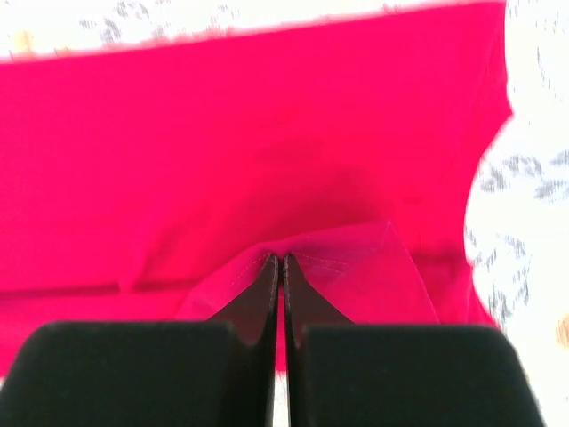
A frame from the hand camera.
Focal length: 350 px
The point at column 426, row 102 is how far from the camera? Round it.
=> 0.20 meters.
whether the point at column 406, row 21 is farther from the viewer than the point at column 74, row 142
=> No.
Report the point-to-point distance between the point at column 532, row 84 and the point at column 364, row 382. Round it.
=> 0.23 meters.
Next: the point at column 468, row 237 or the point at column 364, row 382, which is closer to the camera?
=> The point at column 364, row 382.
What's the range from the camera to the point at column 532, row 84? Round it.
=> 0.20 meters.
